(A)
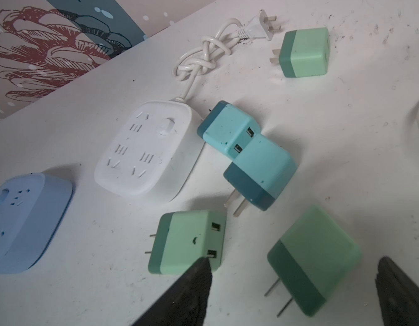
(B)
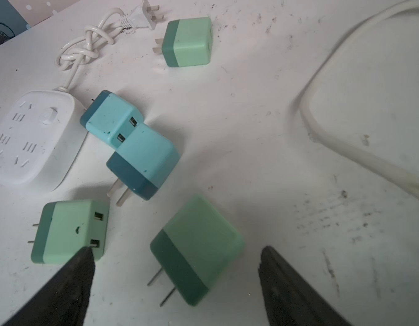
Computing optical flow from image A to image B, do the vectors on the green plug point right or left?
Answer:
left
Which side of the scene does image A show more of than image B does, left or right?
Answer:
left
